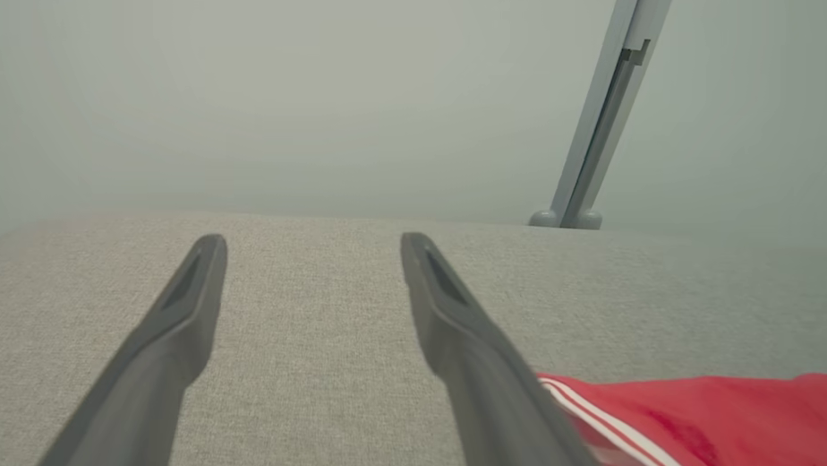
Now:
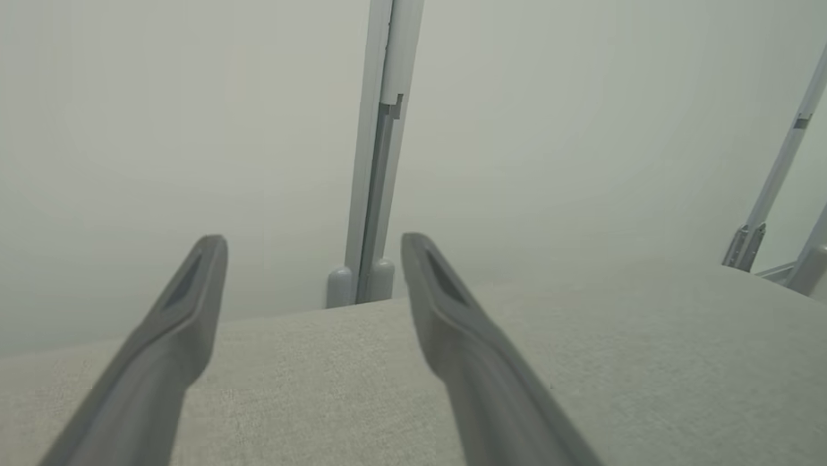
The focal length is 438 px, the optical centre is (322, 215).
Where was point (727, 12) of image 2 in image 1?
out of view
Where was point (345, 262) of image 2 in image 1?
[551, 205]
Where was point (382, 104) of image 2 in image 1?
[625, 49]
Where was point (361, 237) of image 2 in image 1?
[574, 182]
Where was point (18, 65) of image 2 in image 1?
[316, 0]
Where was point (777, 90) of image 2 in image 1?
out of view
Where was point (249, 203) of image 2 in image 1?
[474, 134]
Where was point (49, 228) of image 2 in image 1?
[314, 135]
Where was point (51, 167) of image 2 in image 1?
[325, 85]
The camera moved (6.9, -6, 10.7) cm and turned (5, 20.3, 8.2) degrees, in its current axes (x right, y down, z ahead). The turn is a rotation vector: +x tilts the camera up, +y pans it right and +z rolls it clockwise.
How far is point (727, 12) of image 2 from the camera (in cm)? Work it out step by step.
In image 1: out of view, so can't triangulate
Depth: about 73.0 cm
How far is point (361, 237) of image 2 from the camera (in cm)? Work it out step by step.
In image 1: (574, 182)
Lens distortion: small
Corrected for the turn = (574, 182) rotated by (-5, -20.3, -8.2) degrees = (392, 201)
Disparity in y = 201 - 237 = -36 px
Pixels from centre = 201 - 215 = -14 px
Depth = (focal length * move down - pixels from centre * move ahead) / disparity = (438 * (-6) - (-14) * 10.7) / (-36) = (-2628 - (-149.8)) / (-36) = -2478.2 / (-36) = 68.8 cm
